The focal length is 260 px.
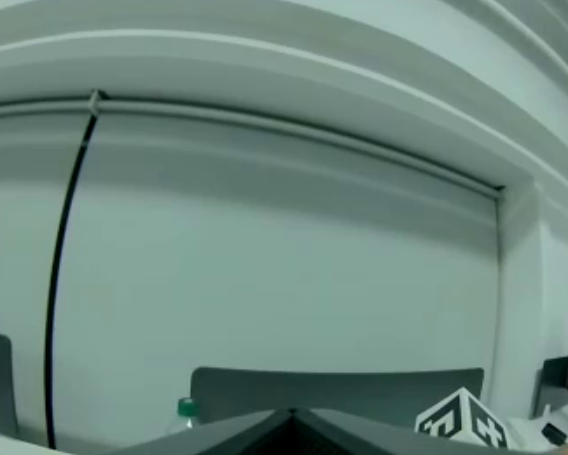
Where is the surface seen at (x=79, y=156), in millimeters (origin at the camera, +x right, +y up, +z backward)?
(-691, 269, -783)

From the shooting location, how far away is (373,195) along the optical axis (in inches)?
37.66

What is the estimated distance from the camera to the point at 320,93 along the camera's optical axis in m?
0.82

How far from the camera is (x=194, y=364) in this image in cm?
68.5

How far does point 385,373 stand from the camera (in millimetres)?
523

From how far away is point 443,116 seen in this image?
860 mm

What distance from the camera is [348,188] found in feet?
3.09

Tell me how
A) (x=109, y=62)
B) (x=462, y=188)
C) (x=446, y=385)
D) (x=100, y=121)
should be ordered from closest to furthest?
(x=446, y=385) → (x=109, y=62) → (x=100, y=121) → (x=462, y=188)

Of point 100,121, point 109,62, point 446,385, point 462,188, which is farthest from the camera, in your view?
point 462,188

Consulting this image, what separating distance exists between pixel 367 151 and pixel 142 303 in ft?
3.07

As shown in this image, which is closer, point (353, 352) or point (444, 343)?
point (353, 352)

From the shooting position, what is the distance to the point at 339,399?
0.48m

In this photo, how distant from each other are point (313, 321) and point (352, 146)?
0.64 metres

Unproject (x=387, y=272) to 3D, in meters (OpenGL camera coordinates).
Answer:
(0.367, -0.150, -0.888)

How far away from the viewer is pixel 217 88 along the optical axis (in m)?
0.83

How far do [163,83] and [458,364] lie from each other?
1.51 m

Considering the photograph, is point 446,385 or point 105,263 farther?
point 105,263

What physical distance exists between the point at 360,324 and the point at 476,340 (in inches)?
23.19

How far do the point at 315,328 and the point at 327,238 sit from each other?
29.7cm

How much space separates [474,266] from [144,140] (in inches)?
54.08

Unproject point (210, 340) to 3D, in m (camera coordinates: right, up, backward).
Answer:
(-0.221, -0.329, -0.714)

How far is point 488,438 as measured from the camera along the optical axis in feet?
0.41
